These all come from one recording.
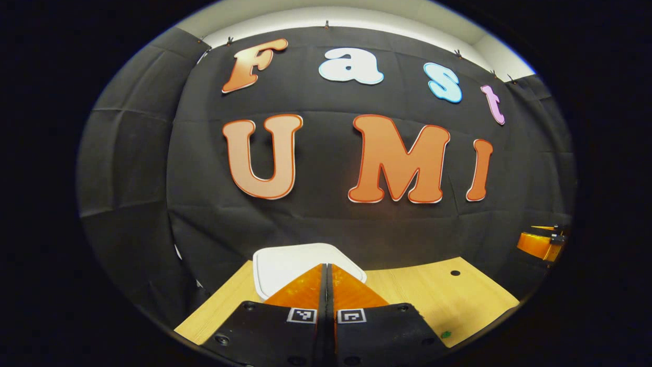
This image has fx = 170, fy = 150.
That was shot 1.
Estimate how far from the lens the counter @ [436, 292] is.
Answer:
About 450 mm.
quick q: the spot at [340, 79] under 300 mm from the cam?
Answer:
No.
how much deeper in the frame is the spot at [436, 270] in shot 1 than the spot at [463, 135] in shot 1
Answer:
About 111 mm.
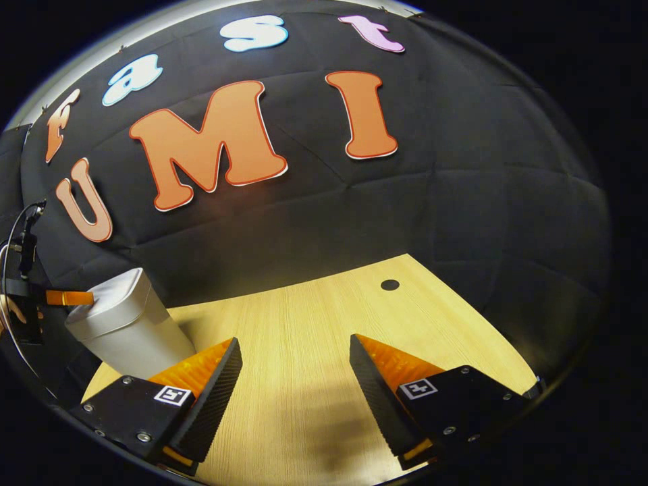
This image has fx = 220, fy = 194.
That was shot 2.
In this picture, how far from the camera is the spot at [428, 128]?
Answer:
About 487 mm.
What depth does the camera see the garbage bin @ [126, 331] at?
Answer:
About 217 mm.
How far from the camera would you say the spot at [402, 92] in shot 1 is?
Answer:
About 502 mm.
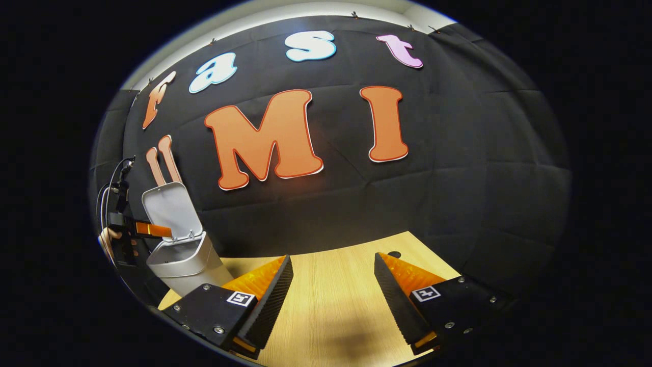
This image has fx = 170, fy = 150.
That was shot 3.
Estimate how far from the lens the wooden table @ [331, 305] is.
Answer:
About 318 mm.
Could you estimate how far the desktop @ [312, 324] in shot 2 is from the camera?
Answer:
About 449 mm.
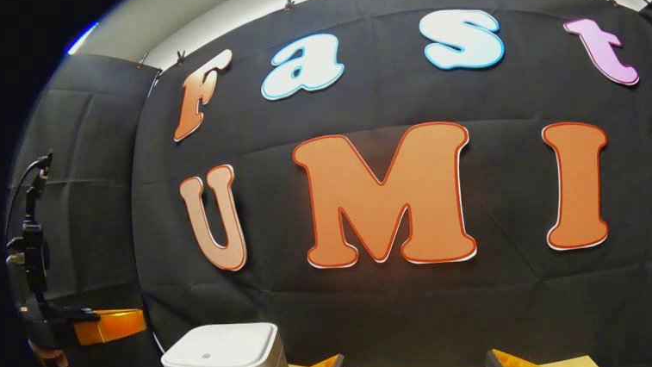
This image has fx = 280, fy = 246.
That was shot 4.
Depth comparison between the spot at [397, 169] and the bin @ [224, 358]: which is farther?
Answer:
The spot at [397, 169].
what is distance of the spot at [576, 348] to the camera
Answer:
About 304 mm.
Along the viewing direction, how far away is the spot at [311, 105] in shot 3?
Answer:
About 423 mm.
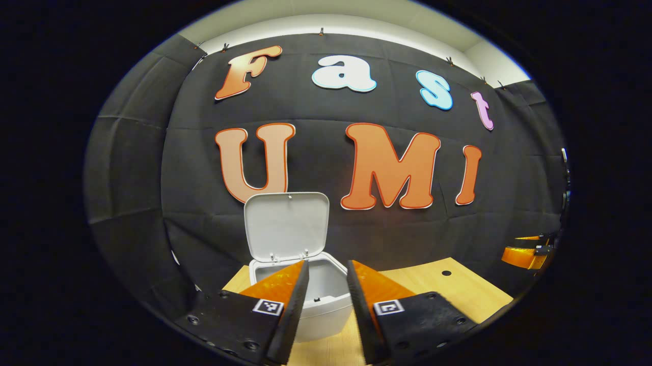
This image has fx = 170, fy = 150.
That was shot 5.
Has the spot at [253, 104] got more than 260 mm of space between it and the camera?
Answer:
Yes.
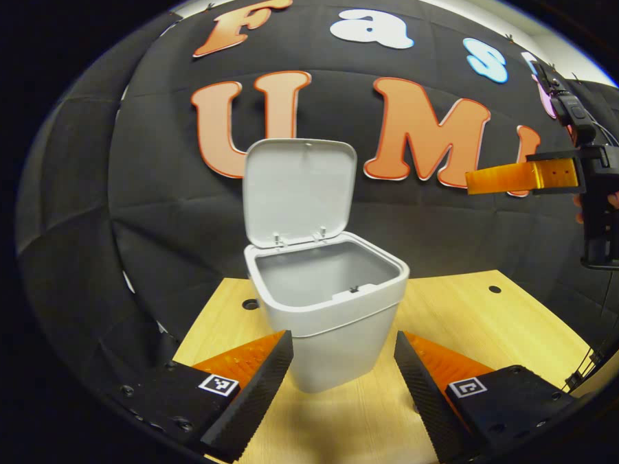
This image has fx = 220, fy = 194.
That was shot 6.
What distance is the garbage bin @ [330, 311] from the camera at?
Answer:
About 253 mm.
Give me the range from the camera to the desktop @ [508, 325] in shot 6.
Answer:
About 417 mm.
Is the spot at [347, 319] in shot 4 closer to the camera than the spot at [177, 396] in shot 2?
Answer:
No.
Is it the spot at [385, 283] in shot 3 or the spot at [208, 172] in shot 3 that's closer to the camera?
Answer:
The spot at [385, 283] in shot 3.
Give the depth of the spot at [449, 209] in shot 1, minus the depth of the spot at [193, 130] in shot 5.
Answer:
102 mm.
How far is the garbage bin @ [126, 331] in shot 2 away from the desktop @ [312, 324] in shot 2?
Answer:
About 380 mm.
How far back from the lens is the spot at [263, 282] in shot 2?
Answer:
About 580 mm.
